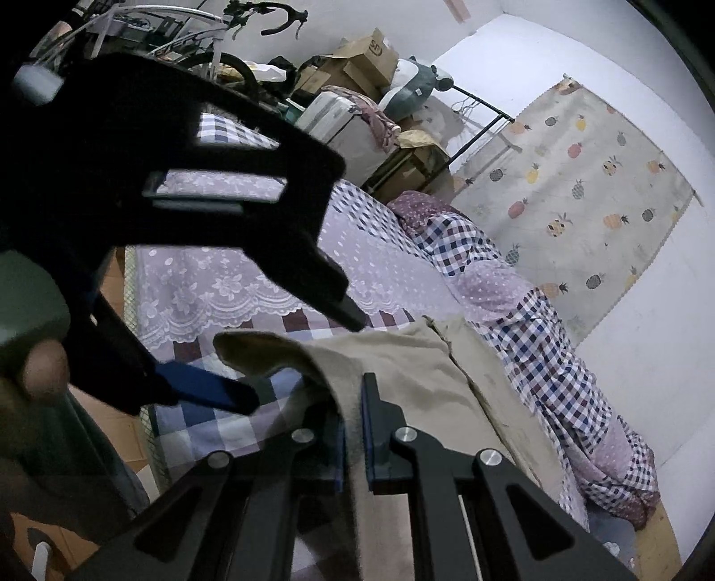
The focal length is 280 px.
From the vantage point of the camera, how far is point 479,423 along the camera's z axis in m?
0.33

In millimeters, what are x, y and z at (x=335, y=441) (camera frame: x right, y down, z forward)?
(-6, 41, 80)

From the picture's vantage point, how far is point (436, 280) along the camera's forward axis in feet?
2.62

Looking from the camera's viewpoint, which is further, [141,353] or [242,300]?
[242,300]

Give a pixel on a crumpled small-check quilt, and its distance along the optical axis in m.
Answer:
(536, 339), 0.802 m

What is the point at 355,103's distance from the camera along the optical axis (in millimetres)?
973

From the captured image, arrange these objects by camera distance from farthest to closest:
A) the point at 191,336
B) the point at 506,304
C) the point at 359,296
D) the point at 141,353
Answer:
the point at 506,304 → the point at 359,296 → the point at 191,336 → the point at 141,353

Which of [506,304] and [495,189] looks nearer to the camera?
[506,304]

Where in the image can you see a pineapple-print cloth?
(581, 188)

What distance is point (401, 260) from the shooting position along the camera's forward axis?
0.66 meters

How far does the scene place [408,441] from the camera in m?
0.08

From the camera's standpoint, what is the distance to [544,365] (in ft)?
2.57

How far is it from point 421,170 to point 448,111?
578mm

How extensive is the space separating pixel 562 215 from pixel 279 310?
5.173 ft

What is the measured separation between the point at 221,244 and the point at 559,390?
1052 millimetres

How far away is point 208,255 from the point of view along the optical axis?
23.2cm

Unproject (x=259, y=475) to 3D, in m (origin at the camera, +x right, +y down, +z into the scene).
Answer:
(-0.026, 0.045, 0.063)

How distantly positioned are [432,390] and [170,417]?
9.78 inches

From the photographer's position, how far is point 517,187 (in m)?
1.26
